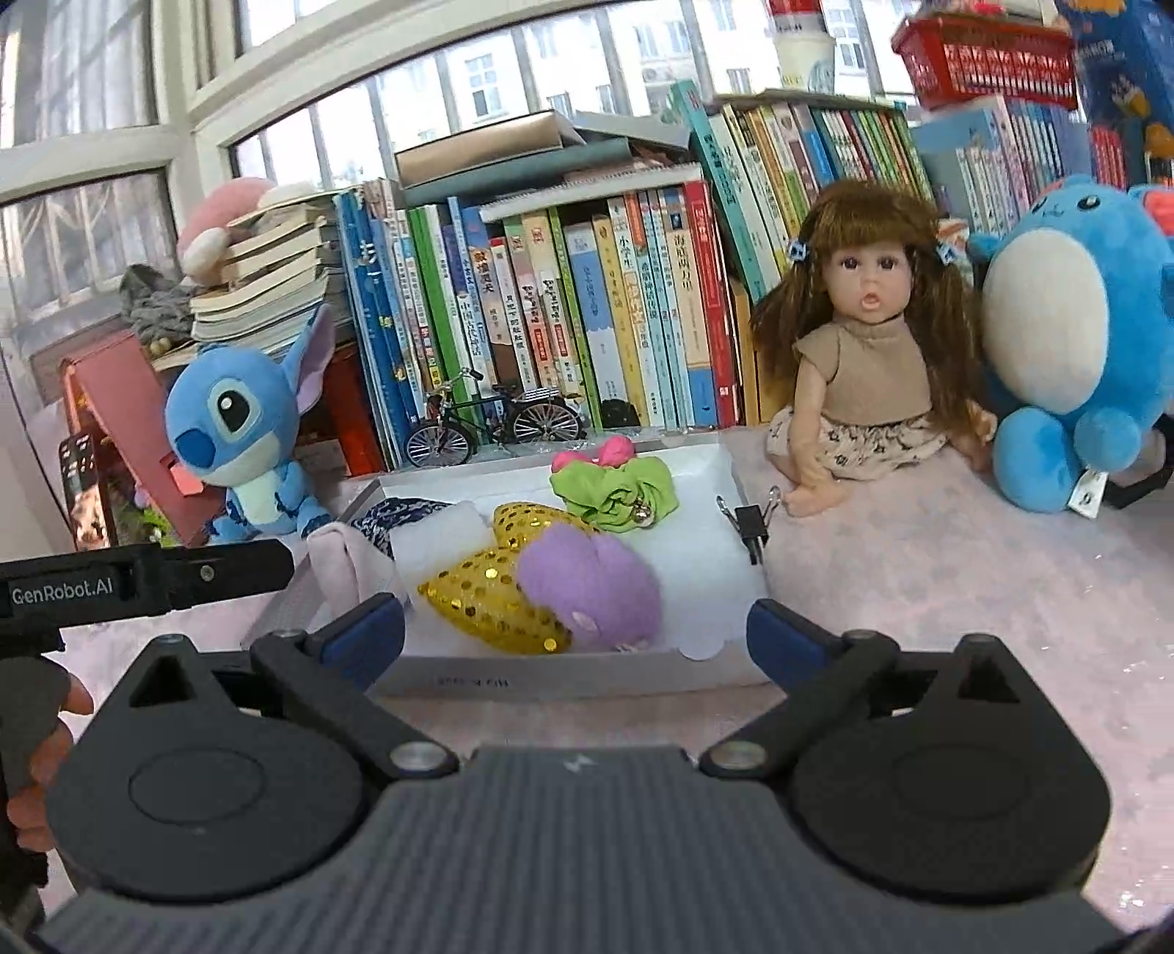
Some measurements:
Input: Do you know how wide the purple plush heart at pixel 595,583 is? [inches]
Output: 3.0 in.
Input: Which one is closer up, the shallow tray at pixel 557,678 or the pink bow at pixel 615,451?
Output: The shallow tray.
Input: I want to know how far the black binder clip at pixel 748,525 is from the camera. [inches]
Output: 11.7 in.
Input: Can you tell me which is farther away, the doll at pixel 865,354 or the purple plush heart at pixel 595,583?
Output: The doll.
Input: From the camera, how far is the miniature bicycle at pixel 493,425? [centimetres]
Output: 53.4 cm.
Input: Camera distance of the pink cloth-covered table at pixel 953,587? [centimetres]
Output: 25.6 cm.
